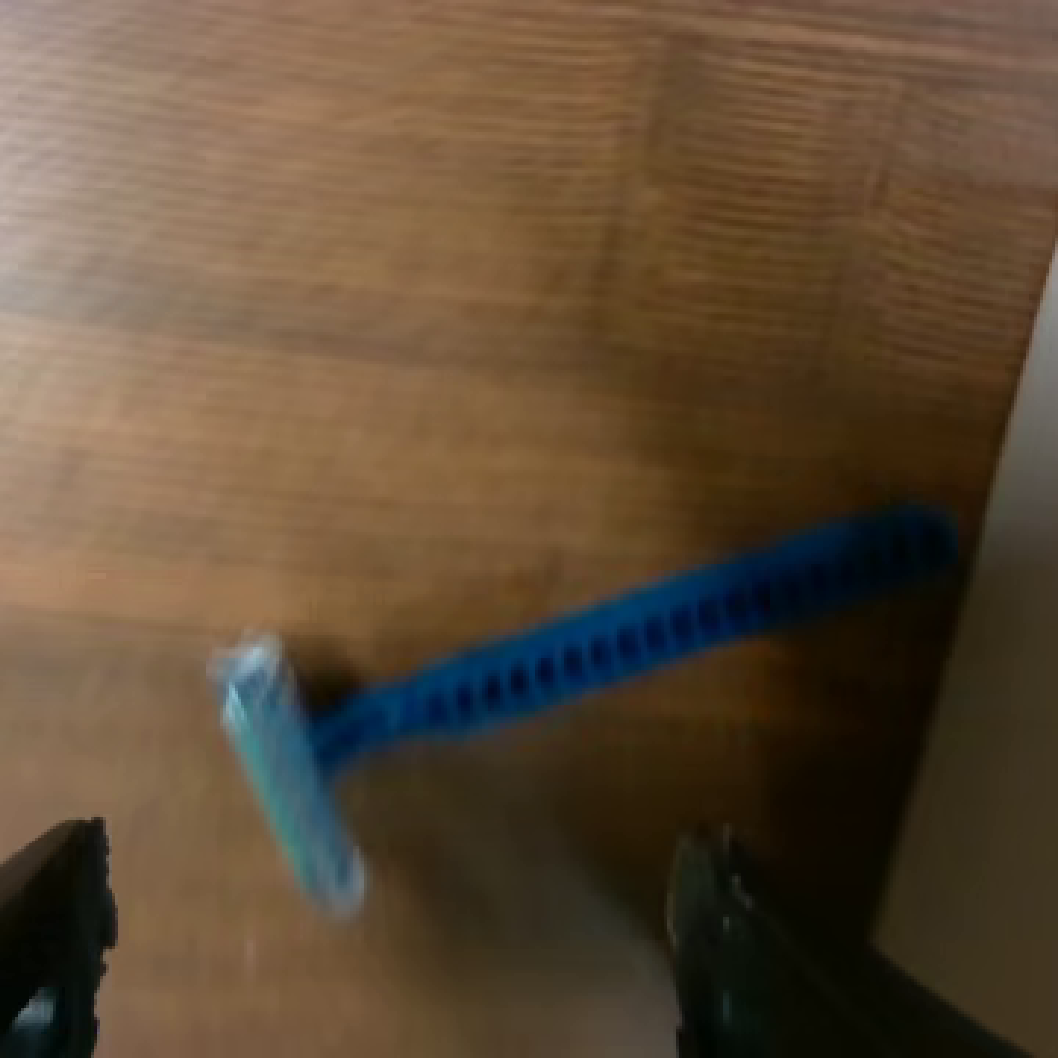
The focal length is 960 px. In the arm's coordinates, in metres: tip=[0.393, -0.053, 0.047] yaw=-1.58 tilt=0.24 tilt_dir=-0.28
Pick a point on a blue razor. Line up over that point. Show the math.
Blue razor: pixel (853, 559)
Where the gripper would land: (370, 657)
Offset right in the picture: about 0.079 m
Offset up in the picture: about 0.015 m
Picture right, in the arm's axes = (cos(yaw), sin(yaw)) = (cos(-1.58), sin(-1.58)) = (-0.009, -1.000)
Picture up, in the arm's axes = (-sin(yaw), cos(yaw)) = (1.000, -0.009)
Move = offset right * picture right + offset up * picture up = 0.079 * (-0.009, -1.000) + 0.015 * (1.000, -0.009) = (0.014, -0.079) m
Target = tip + move = (0.393, -0.053) + (0.014, -0.079) = (0.407, -0.132) m
Distance to move = sqrt(0.014^2 + (-0.079)^2) = 0.080 m
Lined up before moving (within 0.02 m)? 0.080 >= 0.02, so no
